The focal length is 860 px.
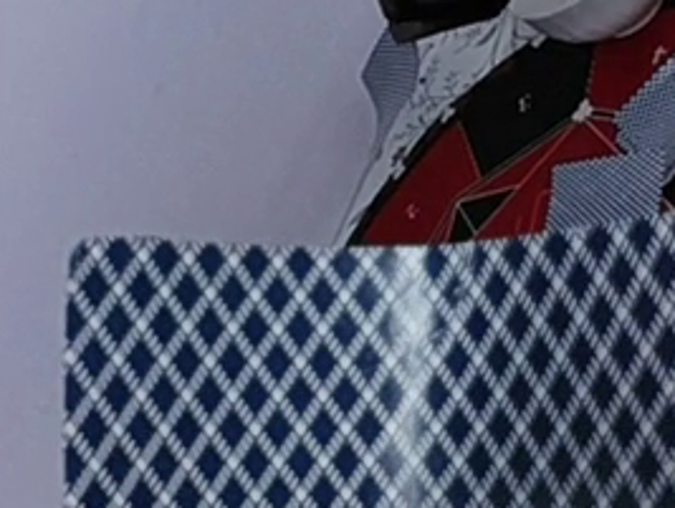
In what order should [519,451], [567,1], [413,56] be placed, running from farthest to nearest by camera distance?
[413,56] > [567,1] > [519,451]

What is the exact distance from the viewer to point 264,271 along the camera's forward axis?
0.234ft

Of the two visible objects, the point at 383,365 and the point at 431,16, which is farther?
the point at 431,16

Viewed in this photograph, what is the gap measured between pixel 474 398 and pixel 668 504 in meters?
0.019

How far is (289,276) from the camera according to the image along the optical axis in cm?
7.1

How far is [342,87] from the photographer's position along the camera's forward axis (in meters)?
0.711

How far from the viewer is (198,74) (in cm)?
65.0

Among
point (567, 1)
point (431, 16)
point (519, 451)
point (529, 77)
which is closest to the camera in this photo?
point (519, 451)

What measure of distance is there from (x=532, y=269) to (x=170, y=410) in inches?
1.26

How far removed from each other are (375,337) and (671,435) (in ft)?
0.085

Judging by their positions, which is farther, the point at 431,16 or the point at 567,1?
the point at 567,1

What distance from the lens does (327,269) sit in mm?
71

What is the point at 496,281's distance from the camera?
7.0 cm

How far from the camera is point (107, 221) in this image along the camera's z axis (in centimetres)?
61.9

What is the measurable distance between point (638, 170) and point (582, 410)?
414mm

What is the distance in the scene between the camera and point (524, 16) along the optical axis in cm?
50.7

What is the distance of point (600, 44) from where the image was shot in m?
0.541

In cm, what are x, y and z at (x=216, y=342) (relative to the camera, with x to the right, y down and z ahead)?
(-1.0, 0.7, 7.1)

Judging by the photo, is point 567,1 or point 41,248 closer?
point 567,1

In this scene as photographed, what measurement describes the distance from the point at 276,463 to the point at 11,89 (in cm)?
57.5

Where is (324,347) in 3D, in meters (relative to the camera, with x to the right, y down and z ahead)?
(-0.001, 0.008, 0.070)

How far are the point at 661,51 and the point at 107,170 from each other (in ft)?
1.290

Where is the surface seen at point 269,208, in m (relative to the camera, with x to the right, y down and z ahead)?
(-0.054, -0.036, 0.683)
